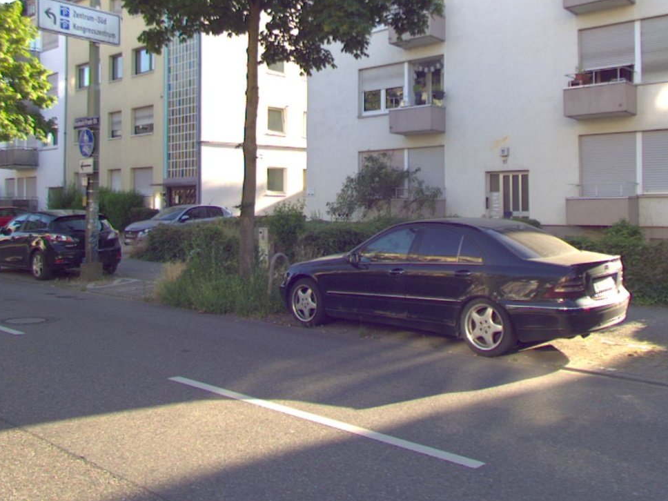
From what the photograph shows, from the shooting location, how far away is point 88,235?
1440 cm

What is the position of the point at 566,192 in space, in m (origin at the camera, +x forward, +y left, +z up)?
(18.62, -6.37, 1.53)

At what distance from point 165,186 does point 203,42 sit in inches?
251

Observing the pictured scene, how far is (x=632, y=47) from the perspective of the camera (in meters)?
17.3

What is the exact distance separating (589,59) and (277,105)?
54.6 feet

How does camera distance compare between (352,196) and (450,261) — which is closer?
(450,261)

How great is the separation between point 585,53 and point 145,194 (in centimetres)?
2086

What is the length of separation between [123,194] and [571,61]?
21.0 m

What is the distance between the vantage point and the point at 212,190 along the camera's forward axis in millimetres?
29134

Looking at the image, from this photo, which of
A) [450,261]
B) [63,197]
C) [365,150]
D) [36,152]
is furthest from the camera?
[36,152]

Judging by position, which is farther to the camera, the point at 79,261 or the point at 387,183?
the point at 387,183

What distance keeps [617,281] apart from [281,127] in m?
26.1

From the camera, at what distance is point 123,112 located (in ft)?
107

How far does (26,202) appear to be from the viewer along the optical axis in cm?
3883

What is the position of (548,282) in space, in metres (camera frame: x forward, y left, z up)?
(6.86, -2.14, -0.30)

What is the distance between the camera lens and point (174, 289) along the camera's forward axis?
11.1 metres

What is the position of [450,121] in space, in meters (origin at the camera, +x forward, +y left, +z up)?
(20.97, -3.64, 3.89)

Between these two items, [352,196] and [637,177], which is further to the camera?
[352,196]

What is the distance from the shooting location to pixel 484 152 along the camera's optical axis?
2024 centimetres

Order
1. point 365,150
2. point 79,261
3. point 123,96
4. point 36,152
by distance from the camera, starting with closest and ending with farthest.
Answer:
point 79,261, point 365,150, point 123,96, point 36,152

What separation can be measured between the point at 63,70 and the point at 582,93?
29.2 metres

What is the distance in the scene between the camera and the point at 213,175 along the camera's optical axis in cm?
2910

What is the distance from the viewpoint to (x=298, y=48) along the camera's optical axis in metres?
12.1
